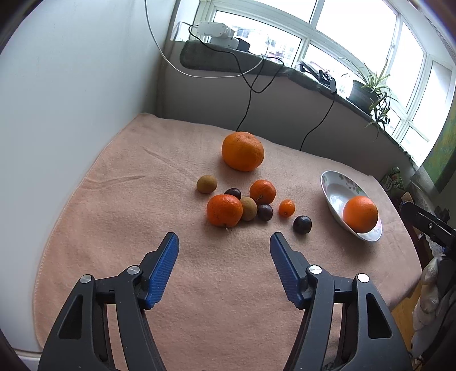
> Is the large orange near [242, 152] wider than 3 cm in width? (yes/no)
yes
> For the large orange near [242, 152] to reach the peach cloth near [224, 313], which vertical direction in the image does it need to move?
down
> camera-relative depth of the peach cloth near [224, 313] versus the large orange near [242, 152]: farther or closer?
closer
